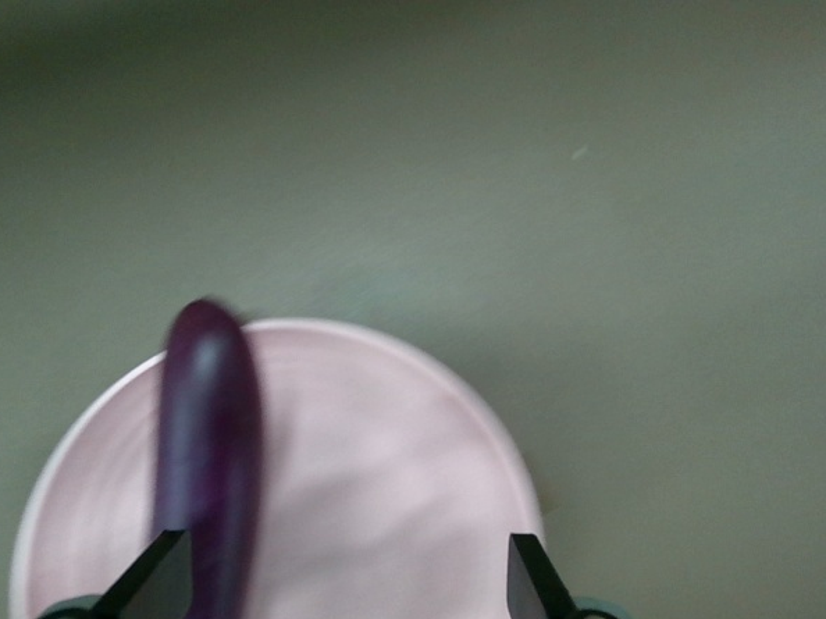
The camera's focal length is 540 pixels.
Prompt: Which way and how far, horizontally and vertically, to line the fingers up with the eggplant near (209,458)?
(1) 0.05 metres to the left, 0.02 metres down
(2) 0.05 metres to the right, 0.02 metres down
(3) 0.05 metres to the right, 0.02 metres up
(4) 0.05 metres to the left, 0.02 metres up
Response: (4) 0.05 metres to the left, 0.02 metres up

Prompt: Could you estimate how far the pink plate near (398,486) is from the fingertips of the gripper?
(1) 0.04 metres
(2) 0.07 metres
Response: (2) 0.07 metres

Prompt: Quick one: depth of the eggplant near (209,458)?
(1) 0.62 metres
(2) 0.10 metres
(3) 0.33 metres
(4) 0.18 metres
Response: (4) 0.18 metres

